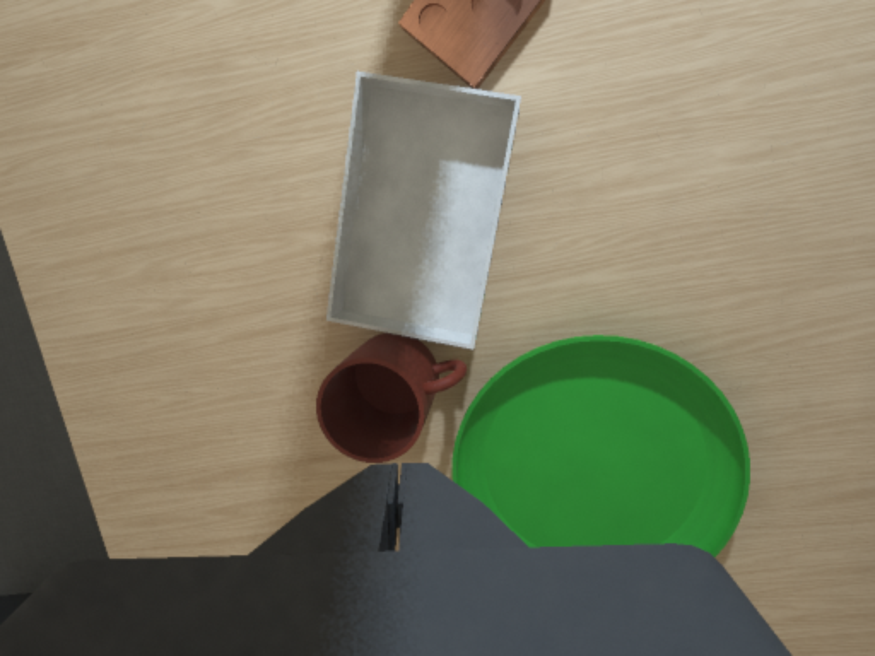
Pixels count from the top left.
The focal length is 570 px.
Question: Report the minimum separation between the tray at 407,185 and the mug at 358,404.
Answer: About 7 mm

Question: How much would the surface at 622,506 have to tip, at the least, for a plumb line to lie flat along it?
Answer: About 90°

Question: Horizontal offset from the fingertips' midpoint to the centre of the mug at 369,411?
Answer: About 118 mm

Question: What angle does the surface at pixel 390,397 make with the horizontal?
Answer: About 0°

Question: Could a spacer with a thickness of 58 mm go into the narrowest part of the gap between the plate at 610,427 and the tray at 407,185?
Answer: No

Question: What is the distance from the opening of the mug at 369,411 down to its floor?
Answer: About 97 mm

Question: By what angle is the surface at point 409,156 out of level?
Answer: About 0°

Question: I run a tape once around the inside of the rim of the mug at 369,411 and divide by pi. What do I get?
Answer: About 80 mm

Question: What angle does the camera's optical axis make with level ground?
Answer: About 76°

